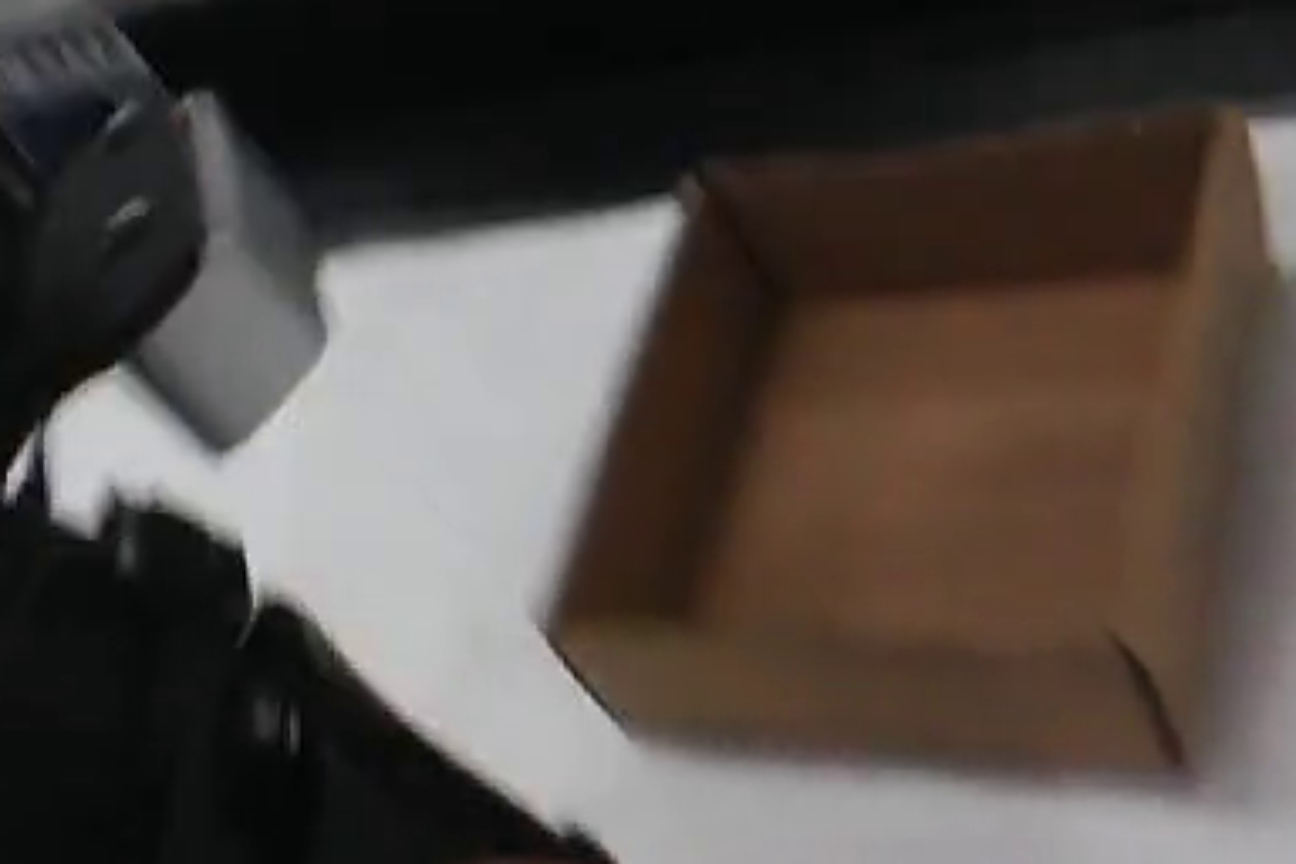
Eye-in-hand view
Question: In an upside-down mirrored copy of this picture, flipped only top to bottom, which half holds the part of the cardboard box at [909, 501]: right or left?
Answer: Right

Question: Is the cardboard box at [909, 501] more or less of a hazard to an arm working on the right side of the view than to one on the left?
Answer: More

